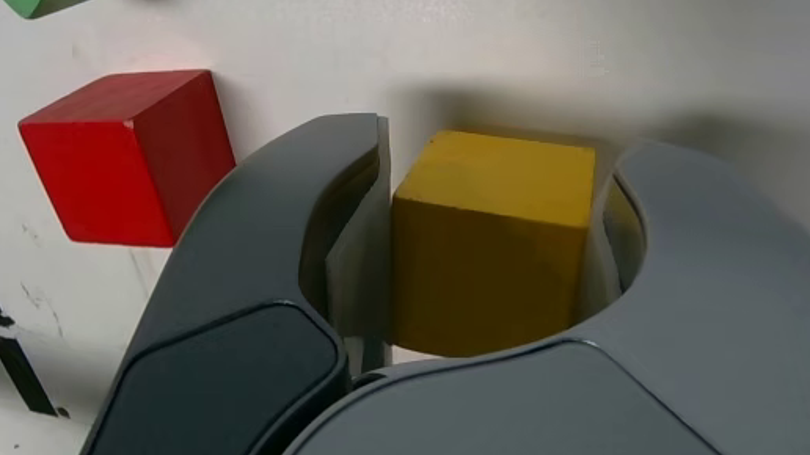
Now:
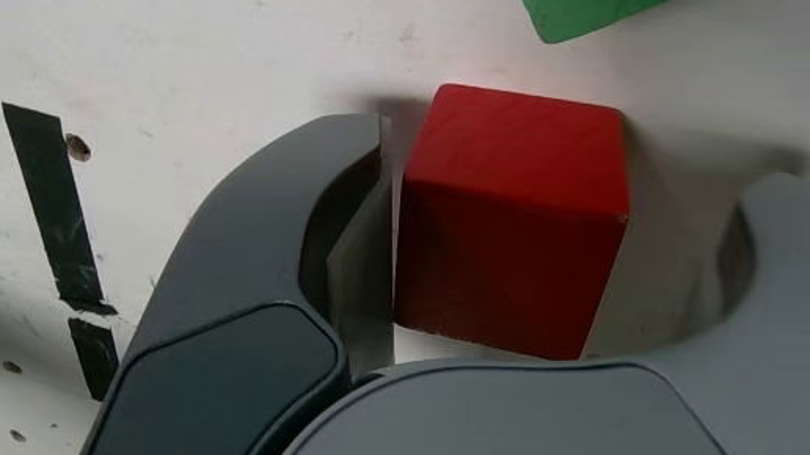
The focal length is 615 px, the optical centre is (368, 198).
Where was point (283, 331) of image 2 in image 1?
on the gripper
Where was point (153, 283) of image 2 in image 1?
[25, 288]
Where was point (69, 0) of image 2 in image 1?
out of view
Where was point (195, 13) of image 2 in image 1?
out of view
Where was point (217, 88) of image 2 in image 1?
out of view
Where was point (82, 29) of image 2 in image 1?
out of view
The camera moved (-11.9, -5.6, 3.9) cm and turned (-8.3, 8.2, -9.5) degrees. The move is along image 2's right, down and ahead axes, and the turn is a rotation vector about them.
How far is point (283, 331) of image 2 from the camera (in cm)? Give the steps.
Same point in image 1: it moves with the camera, so can't triangulate
Depth by eye ≈ 7.2 cm
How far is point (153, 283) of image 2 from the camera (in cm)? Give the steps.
Same point in image 1: (25, 288)
Lens distortion: small
With the camera's turn undone = (25, 288) rotated by (8.3, -8.2, 9.5) degrees = (-103, 132)
Parallax in x = -103 - 153 = -256 px
Pixels from centre = -103 - 368 = -471 px
Depth = (focal length · move right - pixels from centre · move ahead) / parallax = (615 · (-11.9) - (-471) · 3.9) / (-256) = (-7318.5 - (-1836.9)) / (-256) = -5481.6 / (-256) = 21.4 cm
